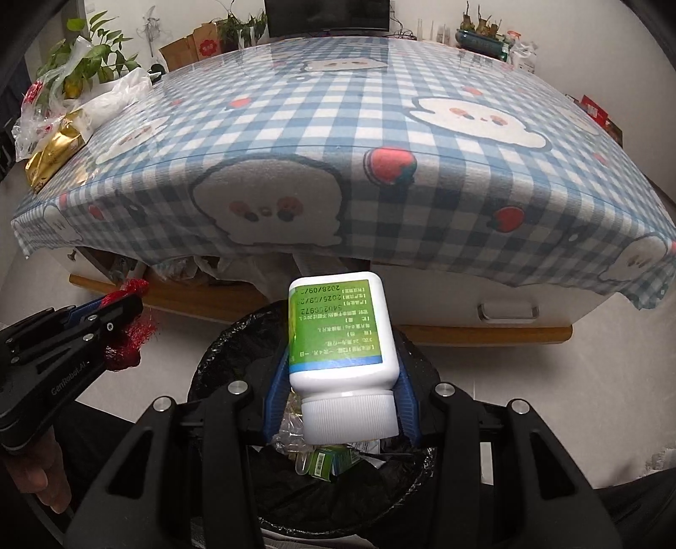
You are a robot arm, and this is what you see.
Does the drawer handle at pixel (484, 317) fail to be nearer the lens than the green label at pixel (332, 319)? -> yes
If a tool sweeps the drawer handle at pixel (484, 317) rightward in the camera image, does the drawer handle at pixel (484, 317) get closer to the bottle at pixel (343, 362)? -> no
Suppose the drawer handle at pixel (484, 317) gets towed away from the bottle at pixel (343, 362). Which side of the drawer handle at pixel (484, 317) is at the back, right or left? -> left
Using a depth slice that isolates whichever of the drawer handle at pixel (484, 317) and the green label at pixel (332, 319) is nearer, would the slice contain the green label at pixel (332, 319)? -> yes
